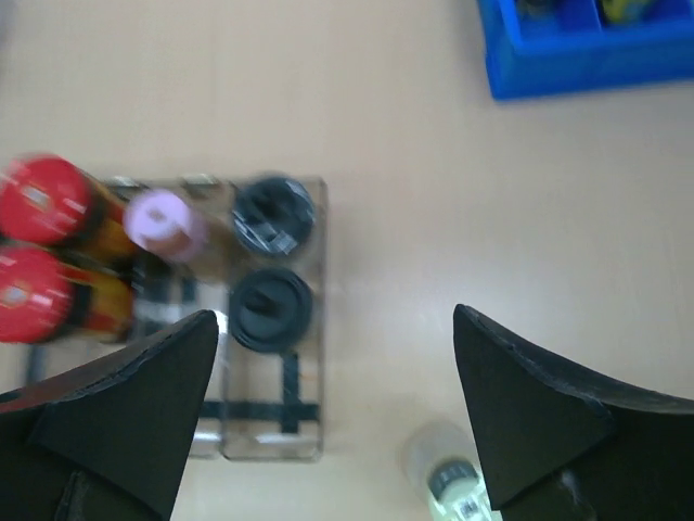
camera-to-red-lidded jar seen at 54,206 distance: 29.1 centimeters
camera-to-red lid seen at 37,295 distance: 27.8 centimeters
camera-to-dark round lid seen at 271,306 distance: 29.4 centimeters
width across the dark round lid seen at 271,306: 5.7 centimeters
